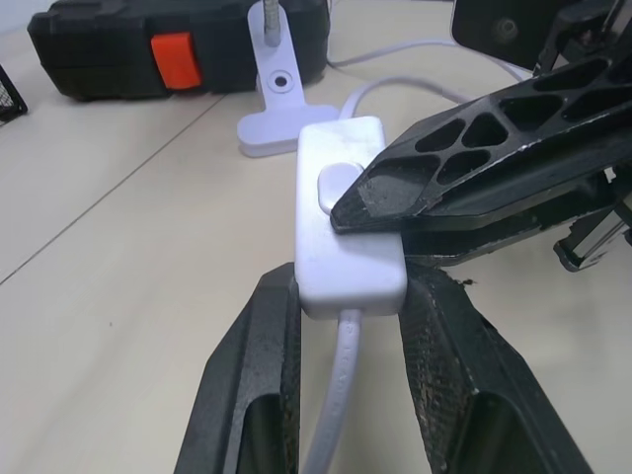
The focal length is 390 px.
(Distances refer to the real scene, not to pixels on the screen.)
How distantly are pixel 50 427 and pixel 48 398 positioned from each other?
0.51 inches

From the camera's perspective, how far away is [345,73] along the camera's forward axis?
350mm

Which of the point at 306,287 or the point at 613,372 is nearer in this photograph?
the point at 306,287

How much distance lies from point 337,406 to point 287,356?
1.9cm

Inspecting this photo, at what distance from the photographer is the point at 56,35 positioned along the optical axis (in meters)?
0.292

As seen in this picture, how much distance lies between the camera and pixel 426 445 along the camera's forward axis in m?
0.075

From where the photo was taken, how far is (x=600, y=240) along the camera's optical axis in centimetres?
12.2

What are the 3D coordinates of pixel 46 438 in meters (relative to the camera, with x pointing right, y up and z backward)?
(-0.100, -0.075, -0.143)

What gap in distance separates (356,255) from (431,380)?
0.092 feet

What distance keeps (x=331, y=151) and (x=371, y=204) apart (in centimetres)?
2.5

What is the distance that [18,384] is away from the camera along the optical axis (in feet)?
0.525

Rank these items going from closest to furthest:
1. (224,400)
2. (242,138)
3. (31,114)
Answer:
1. (224,400)
2. (242,138)
3. (31,114)

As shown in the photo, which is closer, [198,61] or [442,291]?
[442,291]

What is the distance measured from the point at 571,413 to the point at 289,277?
0.123 meters

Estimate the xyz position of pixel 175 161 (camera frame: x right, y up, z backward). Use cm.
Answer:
(-9.8, 5.4, -27.0)

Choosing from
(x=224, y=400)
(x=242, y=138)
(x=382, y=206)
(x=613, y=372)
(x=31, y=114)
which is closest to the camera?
(x=224, y=400)

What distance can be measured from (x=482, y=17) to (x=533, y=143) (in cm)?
8.8

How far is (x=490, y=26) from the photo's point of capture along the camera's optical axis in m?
0.135

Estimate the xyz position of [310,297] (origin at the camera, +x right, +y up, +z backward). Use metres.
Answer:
(-0.001, -0.013, -0.083)

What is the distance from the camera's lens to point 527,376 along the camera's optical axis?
60 mm

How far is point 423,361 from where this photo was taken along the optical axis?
0.074 m

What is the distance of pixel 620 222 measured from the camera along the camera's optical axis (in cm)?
10.8
